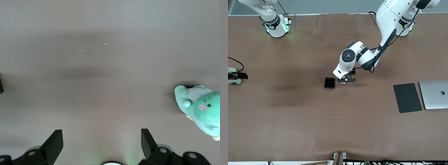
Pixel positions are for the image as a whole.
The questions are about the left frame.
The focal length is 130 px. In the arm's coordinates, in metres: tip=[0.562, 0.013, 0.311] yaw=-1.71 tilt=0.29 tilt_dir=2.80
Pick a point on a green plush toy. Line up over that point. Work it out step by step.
Green plush toy: at (202, 109)
Spot straight below the gripper: (112, 64)
Offset right in the picture ~ 0.242 m
Offset up in the picture ~ -0.079 m
Picture right, in the arm's axes = (cos(yaw), sin(yaw)) = (cos(-1.71), sin(-1.71)) = (-0.139, -0.990)
Picture up, in the arm's axes = (-sin(yaw), cos(yaw)) = (0.990, -0.139)
Move = offset right * picture right + offset up * picture up = 0.242 * (-0.139, -0.990) + (-0.079) * (0.990, -0.139) = (-0.112, -0.229) m
New position = tip + move = (0.562, 0.013) + (-0.112, -0.229) = (0.450, -0.216) m
Length of the move = sqrt((-0.112)**2 + (-0.229)**2) = 0.255 m
Lined up to begin with (within 0.02 m)? 0.255 >= 0.02, so no
